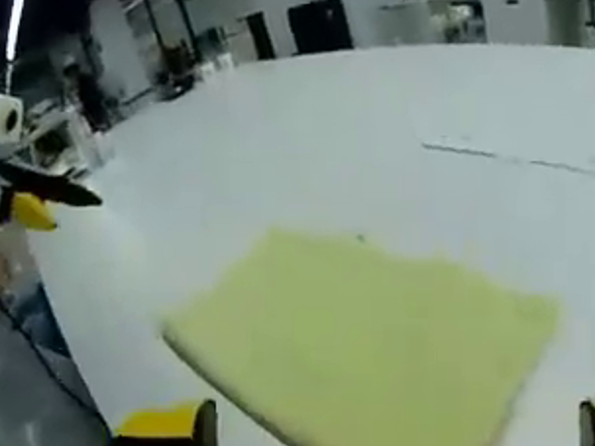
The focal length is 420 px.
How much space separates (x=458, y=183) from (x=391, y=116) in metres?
0.295

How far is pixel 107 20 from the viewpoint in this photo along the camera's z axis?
16.695ft

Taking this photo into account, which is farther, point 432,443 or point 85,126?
point 85,126

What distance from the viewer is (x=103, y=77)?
5.334m

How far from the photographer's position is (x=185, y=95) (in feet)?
5.696

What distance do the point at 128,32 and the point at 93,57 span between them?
2.074ft

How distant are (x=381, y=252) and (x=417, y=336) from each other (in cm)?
12.3

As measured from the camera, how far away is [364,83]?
0.994 m

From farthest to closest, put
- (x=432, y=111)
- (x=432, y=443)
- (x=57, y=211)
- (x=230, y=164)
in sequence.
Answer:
(x=57, y=211) → (x=230, y=164) → (x=432, y=111) → (x=432, y=443)

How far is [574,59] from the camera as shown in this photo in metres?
0.744

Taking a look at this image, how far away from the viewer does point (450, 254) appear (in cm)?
40.4

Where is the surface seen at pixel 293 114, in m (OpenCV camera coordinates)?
(-0.015, -0.248, 0.945)

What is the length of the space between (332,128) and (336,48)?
231.1 centimetres

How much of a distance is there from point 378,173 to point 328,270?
0.668ft

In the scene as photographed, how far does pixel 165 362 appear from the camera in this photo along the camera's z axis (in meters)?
0.426

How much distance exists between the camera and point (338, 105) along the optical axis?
90.9cm

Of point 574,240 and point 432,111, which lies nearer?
point 574,240

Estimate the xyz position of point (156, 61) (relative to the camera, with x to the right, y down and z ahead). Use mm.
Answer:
(-2226, -2344, 5682)

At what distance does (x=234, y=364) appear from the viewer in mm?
385

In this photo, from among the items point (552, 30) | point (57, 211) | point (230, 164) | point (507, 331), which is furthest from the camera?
point (552, 30)

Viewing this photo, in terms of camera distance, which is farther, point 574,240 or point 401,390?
point 574,240

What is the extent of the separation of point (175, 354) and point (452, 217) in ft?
1.145

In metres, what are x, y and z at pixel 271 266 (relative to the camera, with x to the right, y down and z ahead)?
(-0.031, 0.050, 0.487)
